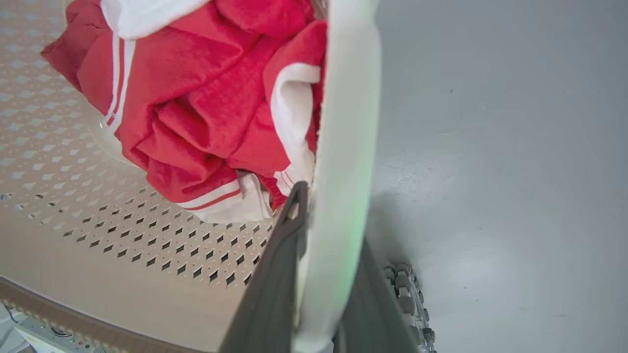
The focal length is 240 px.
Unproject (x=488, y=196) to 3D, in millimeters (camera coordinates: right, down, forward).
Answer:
(224, 29, 302)

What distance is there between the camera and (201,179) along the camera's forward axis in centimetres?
19.5

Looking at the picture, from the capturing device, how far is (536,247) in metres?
0.318

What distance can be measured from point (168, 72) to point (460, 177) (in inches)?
12.86

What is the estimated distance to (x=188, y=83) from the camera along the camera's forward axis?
0.174 meters

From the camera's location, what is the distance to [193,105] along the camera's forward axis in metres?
0.182

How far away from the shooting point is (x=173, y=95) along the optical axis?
178 mm

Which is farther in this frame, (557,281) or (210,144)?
(557,281)

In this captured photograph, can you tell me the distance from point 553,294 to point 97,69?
2.114 feet

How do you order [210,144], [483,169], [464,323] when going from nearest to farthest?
[210,144] < [483,169] < [464,323]

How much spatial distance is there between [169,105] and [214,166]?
2.24 inches

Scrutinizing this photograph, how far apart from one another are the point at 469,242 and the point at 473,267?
0.050 m

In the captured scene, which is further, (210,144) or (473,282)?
(473,282)

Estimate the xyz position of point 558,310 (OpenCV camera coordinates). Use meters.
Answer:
(0.389, 0.215, 0.355)

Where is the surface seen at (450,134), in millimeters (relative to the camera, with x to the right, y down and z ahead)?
(165, -48, 286)

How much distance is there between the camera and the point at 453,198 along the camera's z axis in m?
0.311

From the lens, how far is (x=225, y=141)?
18.5cm

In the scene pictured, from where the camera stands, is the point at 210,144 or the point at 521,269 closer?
the point at 210,144

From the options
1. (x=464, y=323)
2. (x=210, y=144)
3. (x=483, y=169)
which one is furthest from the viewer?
(x=464, y=323)

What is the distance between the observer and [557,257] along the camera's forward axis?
31.9 cm

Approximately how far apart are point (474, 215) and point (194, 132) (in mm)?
342

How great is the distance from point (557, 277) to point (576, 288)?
0.039 m

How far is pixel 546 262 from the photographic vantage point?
0.325 meters
